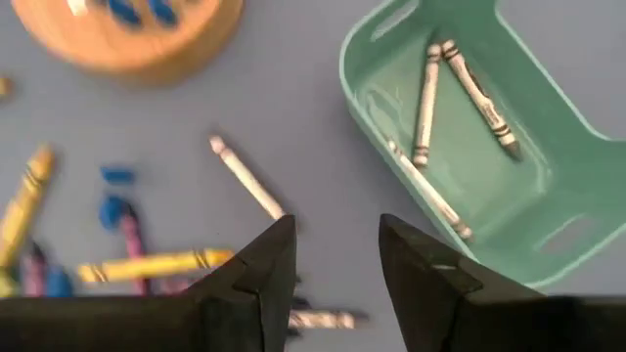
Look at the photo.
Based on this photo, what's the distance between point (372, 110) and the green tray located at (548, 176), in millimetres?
That's roughly 120 millimetres.

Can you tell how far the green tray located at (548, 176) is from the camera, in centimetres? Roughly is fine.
Approximately 21 centimetres.

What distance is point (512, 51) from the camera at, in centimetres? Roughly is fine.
Estimated at 19 centimetres.

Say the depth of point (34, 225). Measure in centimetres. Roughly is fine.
The camera is 22 centimetres from point (34, 225).

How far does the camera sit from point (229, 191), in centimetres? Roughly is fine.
22 centimetres.

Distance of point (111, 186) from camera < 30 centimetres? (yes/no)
Yes.

